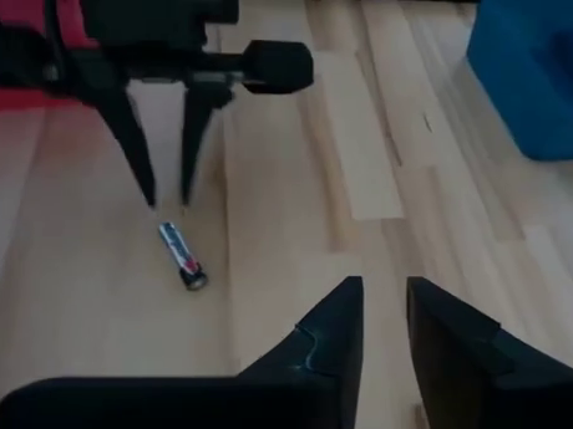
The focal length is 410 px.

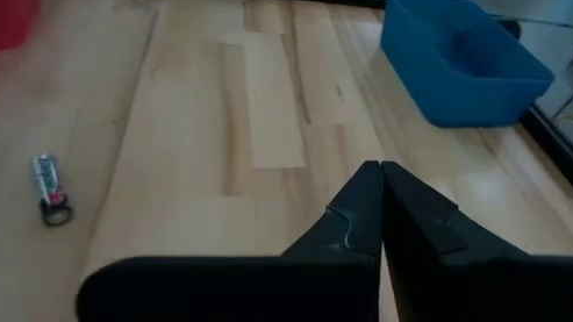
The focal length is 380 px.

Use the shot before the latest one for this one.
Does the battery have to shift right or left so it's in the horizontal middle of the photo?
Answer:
right
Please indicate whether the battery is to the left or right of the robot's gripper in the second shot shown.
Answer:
left
